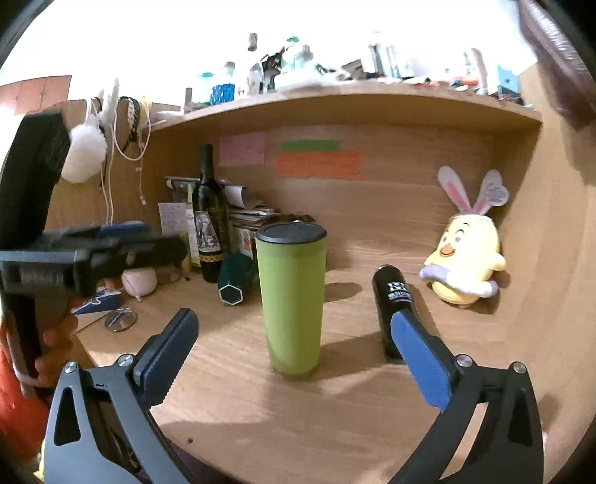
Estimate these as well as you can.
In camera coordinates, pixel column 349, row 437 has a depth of 16cm.
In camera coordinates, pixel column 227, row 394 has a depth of 22cm.
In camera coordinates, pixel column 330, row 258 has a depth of 57cm.
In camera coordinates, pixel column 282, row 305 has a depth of 21cm.
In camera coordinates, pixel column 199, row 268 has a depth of 54cm.
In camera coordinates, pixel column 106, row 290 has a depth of 36cm.
